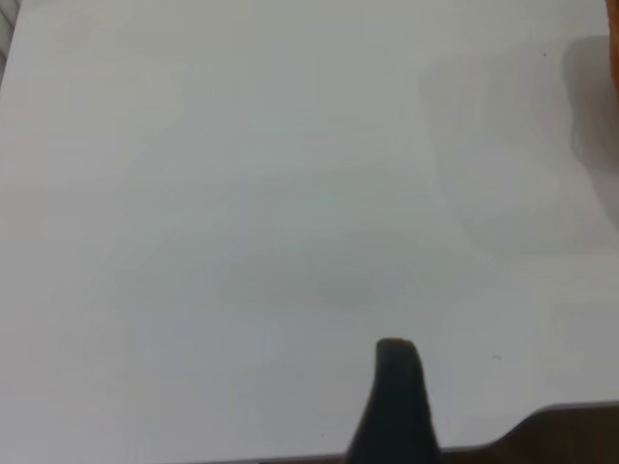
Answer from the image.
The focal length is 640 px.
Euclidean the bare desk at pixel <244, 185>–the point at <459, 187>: 18.5 centimeters
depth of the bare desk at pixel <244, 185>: 56.1 centimeters
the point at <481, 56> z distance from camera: 60.9 centimeters
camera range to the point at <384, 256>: 52.2 centimeters
